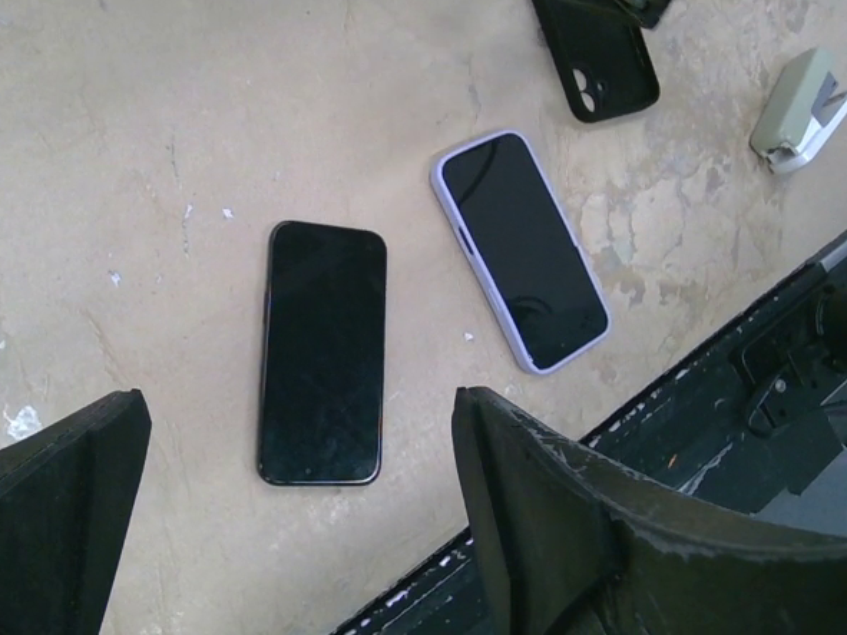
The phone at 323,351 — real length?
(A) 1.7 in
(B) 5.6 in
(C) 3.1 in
B
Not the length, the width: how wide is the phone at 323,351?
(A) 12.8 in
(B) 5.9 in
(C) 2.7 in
C
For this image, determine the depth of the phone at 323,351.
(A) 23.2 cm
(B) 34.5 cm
B
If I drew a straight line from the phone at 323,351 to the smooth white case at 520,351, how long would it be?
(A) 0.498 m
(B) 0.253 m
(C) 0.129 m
C
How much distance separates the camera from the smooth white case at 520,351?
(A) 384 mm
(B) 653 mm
A
